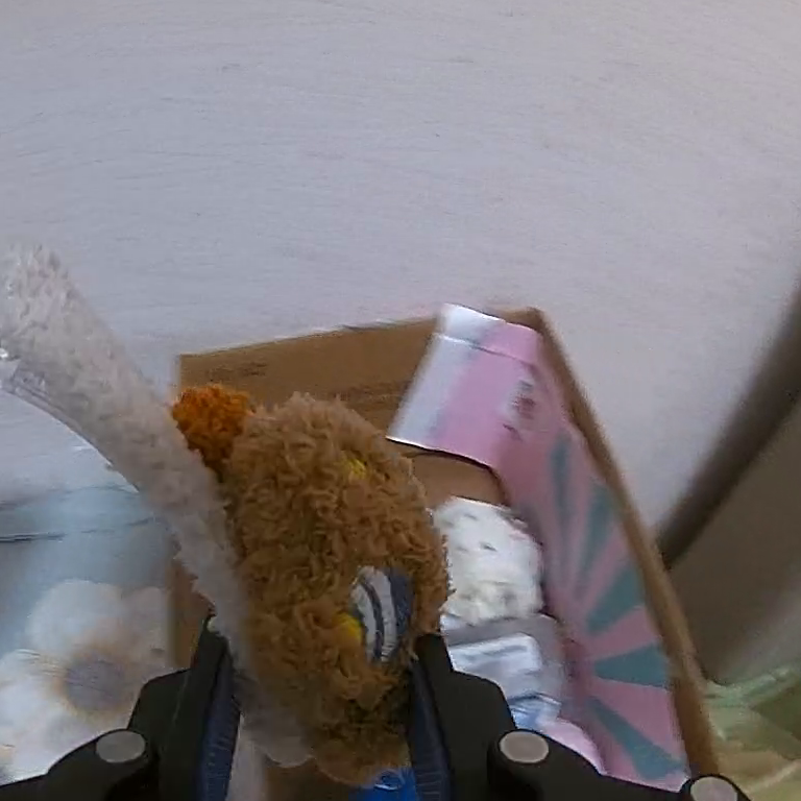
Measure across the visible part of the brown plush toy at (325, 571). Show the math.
Real span ~ 3.2 cm
Opposite edges: (245, 597), (438, 536)
Apparent span = sqrt((438 - 245)**2 + (597 - 536)**2) = 202 px
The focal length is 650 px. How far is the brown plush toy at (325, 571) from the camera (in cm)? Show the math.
Distance from the camera = focal length * real span / apparent span = 650 * 3.2 / 202 = 10.3 cm
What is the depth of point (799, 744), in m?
0.362
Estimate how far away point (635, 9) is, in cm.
18.7
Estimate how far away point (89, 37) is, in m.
0.184
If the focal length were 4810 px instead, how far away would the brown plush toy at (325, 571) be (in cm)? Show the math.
Distance from the camera = focal length * real span / apparent span = 4810 * 3.2 / 202 = 76.2 cm
